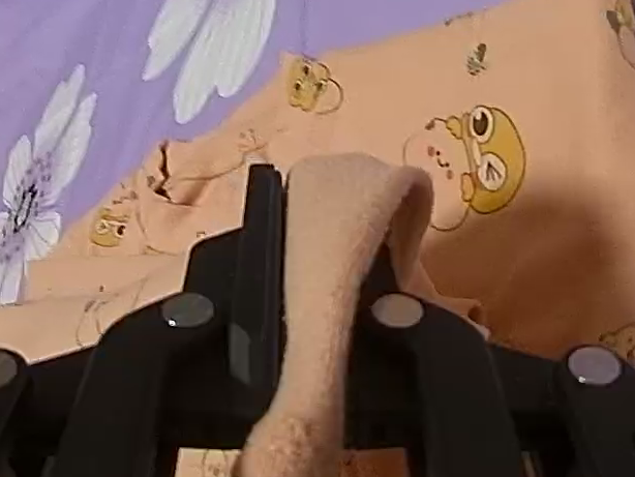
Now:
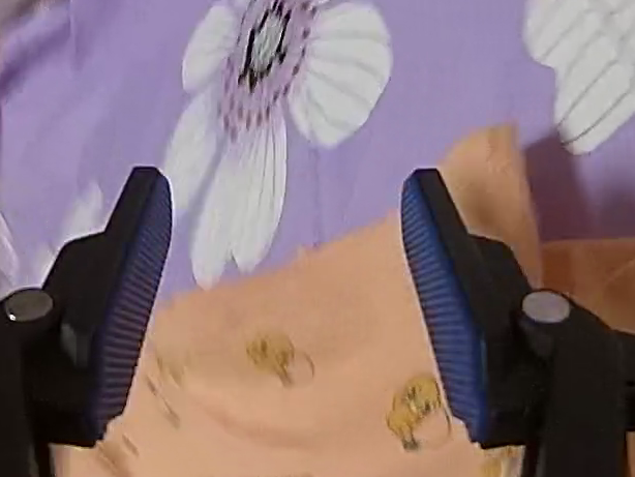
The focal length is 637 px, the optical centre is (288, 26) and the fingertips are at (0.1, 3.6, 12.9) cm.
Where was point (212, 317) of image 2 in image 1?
[189, 146]
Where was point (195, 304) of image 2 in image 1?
[173, 140]
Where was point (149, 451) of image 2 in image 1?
[120, 281]
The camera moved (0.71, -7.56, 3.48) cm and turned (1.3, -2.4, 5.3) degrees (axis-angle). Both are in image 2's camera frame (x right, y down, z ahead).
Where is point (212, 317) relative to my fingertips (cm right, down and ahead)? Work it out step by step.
Same point in image 1: (189, 146)
Lens distortion: too large to triangulate
Estimated depth ≈ 28.5 cm
Right of the camera ≈ -3.7 cm
Down from the camera ≈ 14.1 cm
Offset = (right, down, depth) - fingertips = (-3.7, 14.1, 28.5) - (0.1, 3.6, 12.9) = (-3.8, 10.5, 15.6) cm
Is that point where the fingertips would close? no
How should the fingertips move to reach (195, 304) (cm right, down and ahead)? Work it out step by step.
Same point in image 1: (173, 140)
Lens distortion: too large to triangulate
Estimated depth ≈ 30.2 cm
Right of the camera ≈ -4.8 cm
Down from the camera ≈ 14.3 cm
Offset = (right, down, depth) - fingertips = (-4.8, 14.3, 30.2) - (0.1, 3.6, 12.9) = (-4.9, 10.7, 17.3) cm
Is that point where the fingertips would close? no
